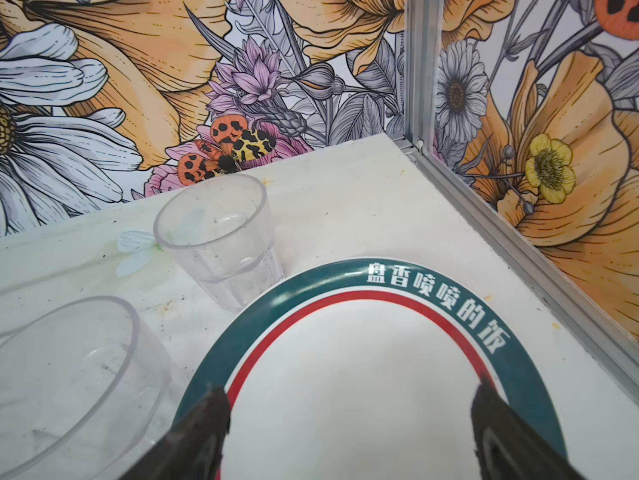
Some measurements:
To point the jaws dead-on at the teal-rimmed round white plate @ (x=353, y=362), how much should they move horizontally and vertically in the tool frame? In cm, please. right: 0.5 / down: 6.7
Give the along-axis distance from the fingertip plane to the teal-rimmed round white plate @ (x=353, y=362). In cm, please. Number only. 7.4
